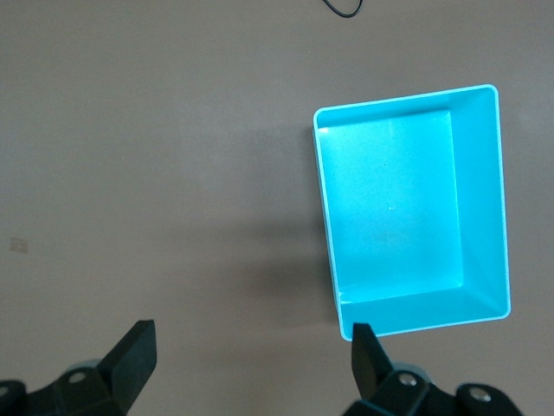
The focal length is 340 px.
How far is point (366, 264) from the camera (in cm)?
55.5
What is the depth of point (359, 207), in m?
0.544
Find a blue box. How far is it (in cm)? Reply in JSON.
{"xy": [410, 165], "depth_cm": 53.7}
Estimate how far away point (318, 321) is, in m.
0.567
